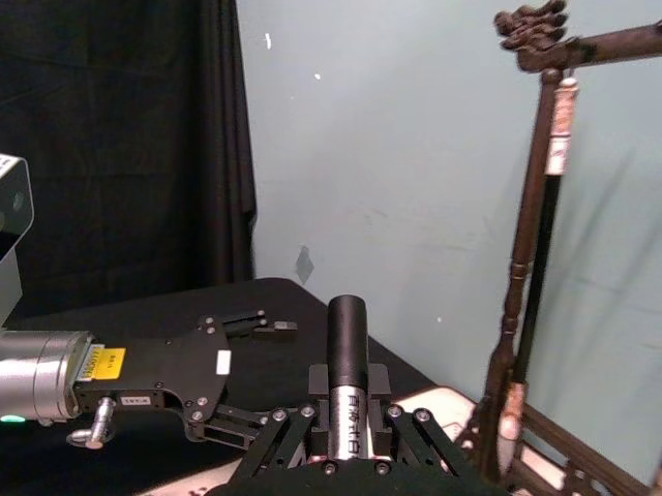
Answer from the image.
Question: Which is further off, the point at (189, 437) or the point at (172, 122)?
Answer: point at (172, 122)

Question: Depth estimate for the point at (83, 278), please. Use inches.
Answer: 32.6

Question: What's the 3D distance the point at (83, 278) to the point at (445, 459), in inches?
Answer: 34.8

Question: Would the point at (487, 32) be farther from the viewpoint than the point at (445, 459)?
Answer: Yes.

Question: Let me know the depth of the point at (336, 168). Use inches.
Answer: 25.5

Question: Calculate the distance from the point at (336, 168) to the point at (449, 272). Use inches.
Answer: 10.4

